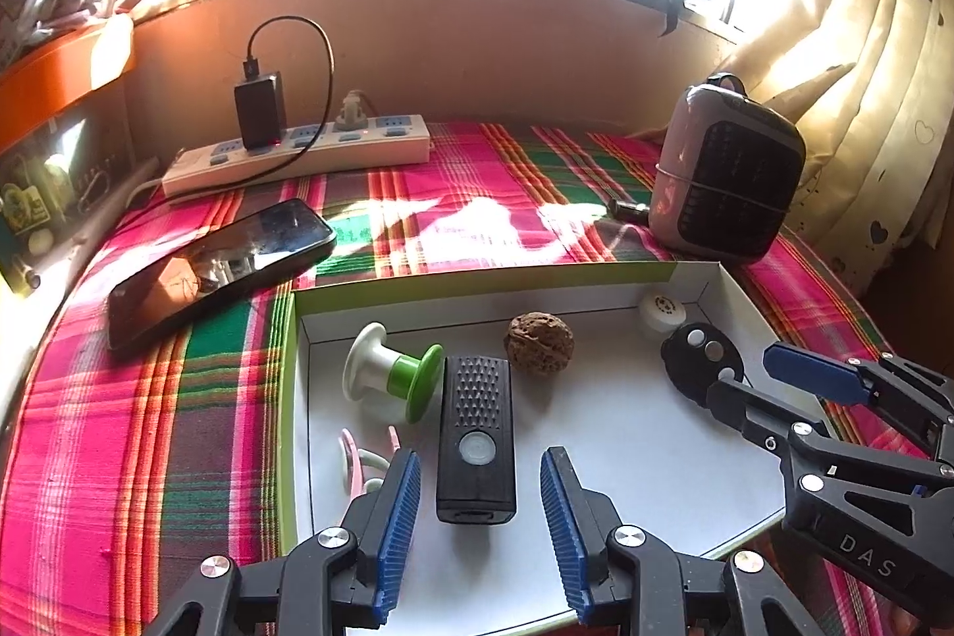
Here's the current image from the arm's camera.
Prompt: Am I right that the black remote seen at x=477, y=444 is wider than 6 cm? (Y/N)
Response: N.

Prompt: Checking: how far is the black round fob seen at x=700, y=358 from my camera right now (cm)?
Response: 18.5 cm or so.

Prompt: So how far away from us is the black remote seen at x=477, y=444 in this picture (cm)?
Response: 14.1 cm from the camera.

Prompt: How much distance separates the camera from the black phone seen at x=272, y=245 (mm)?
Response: The camera is 223 mm from the black phone seen at x=272, y=245.

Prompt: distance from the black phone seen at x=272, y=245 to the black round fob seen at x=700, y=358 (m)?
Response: approx 0.254 m

